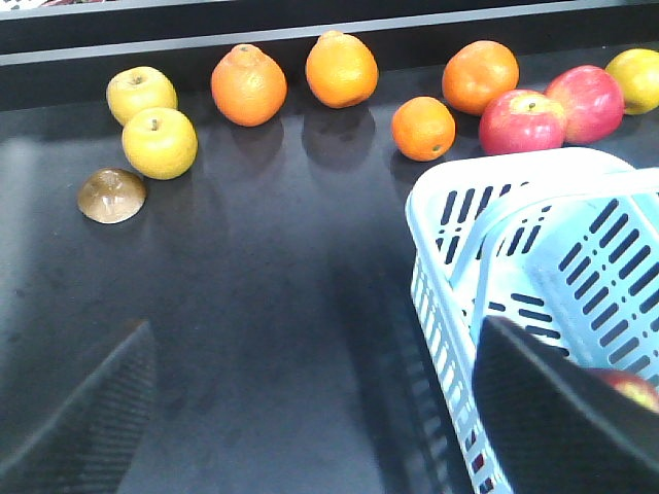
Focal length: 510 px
Question: How far does the camera sit from the point at column 26, row 297? Measure in cm.
Answer: 50.8

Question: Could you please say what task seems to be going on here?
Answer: The gripper seems to be sorting or gathering fruit, perhaps moving it into or out of a container.

Question: What's the distance to the basket at pixel column 515, row 269 from the camera position? Measure in cm.
Answer: 53.3

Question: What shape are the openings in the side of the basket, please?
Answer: Long, narrow slots

Question: Report the depth value at the point at column 21, row 432. Measure in cm.
Answer: 7.6

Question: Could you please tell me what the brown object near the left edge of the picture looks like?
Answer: It is a small, round, shiny brown object resting on the dark surface.

